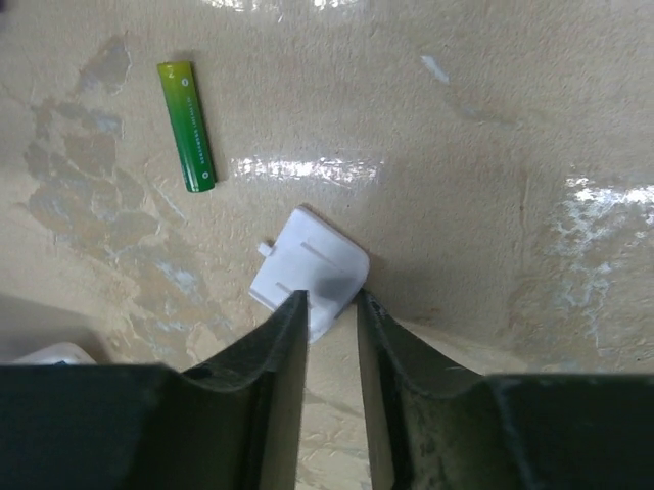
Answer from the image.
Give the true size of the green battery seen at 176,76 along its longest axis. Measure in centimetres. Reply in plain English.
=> The longest measurement of the green battery seen at 176,76 is around 4.2cm.
